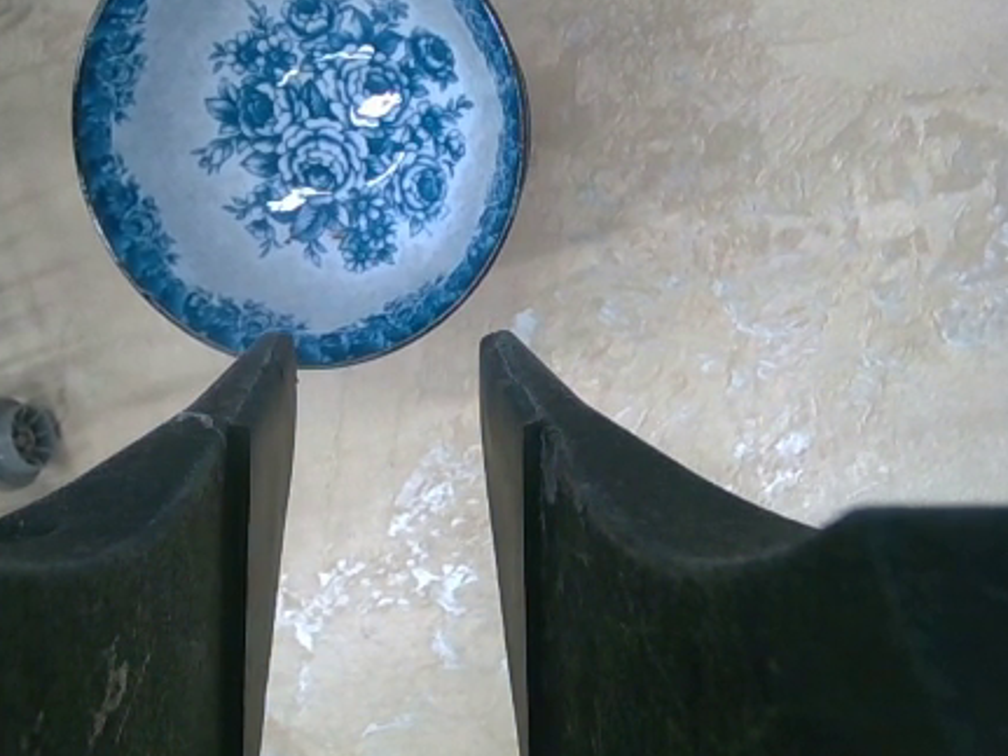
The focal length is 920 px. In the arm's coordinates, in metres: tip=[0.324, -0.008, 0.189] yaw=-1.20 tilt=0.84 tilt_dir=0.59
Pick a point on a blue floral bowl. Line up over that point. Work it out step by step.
Blue floral bowl: pixel (300, 97)
Spot straight below the gripper: (464, 292)
Offset right in the image ≈ -0.055 m
Offset up in the image ≈ 0.051 m
Image right, in the arm's axes = (cos(yaw), sin(yaw)) = (cos(-1.20), sin(-1.20)) = (0.362, -0.932)
Image up, in the arm's axes = (-sin(yaw), cos(yaw)) = (0.932, 0.362)
Move = offset right × image right + offset up × image up = -0.055 × (0.362, -0.932) + 0.051 × (0.932, 0.362) = (0.028, 0.070) m
New position = tip + move = (0.324, -0.008) + (0.028, 0.070) = (0.352, 0.062) m
Length of the move = √(0.028² + 0.070²) = 0.075 m
Lined up already (within 0.02 m)? 0.075 ≥ 0.02, so no
